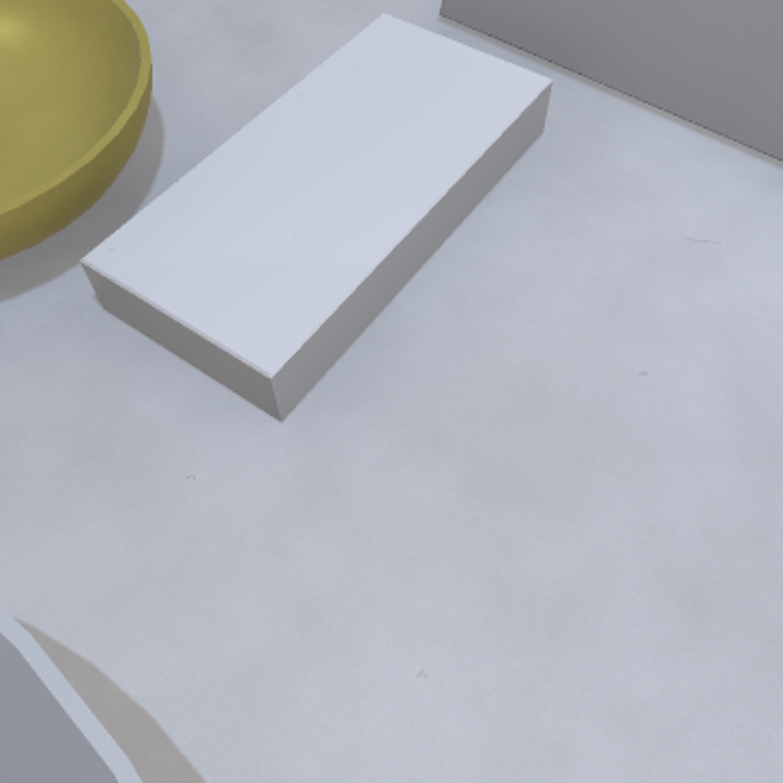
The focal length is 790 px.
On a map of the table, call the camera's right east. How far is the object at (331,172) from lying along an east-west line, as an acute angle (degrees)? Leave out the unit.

55

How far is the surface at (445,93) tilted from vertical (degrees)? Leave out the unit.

90

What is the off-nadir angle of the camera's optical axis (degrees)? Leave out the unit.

33

